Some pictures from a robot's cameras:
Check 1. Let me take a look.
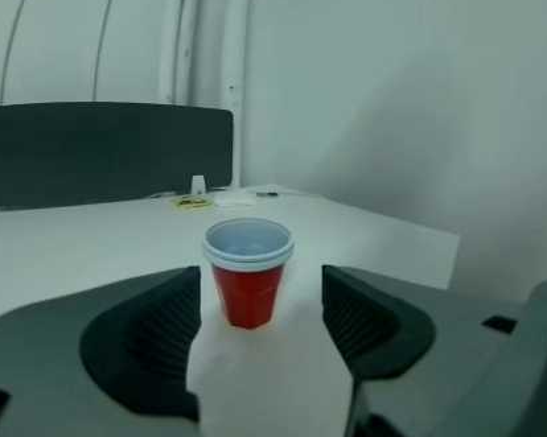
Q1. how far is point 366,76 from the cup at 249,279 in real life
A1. Roughly 61.4 cm.

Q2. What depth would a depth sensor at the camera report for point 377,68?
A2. Roughly 42.1 cm.

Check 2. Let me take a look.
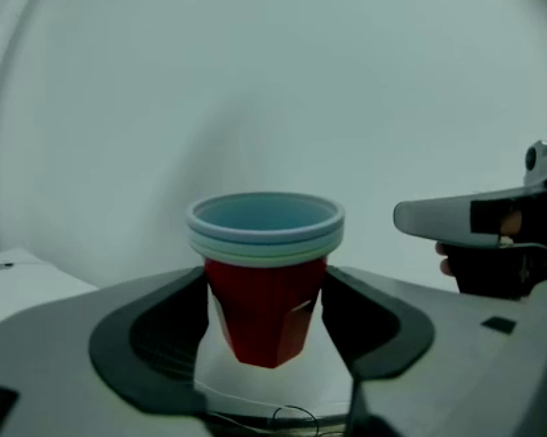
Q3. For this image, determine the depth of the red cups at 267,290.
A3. Roughly 8.9 cm.

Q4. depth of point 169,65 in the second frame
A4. Roughly 40.2 cm.

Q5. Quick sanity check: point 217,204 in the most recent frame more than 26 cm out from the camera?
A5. No.

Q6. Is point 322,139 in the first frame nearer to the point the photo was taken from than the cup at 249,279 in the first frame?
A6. No.

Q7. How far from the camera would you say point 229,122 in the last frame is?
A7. Roughly 44.3 cm.

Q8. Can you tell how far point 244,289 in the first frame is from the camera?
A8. Roughly 15.0 cm.

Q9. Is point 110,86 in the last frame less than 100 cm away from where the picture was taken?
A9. Yes.

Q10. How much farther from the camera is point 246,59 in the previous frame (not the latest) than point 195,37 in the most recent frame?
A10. 22.8 cm.

